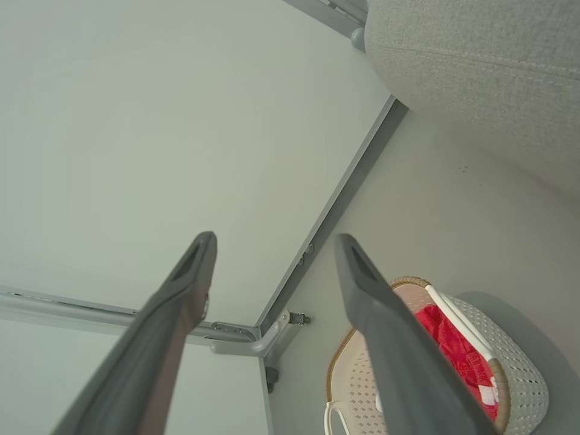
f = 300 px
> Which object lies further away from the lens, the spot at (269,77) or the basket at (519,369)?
spot at (269,77)
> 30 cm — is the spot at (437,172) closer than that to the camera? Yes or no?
No
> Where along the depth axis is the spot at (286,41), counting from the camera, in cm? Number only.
62.7
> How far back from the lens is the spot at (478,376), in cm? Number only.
39.3
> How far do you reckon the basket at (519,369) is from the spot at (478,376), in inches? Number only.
2.5
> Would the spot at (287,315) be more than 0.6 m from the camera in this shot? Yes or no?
Yes
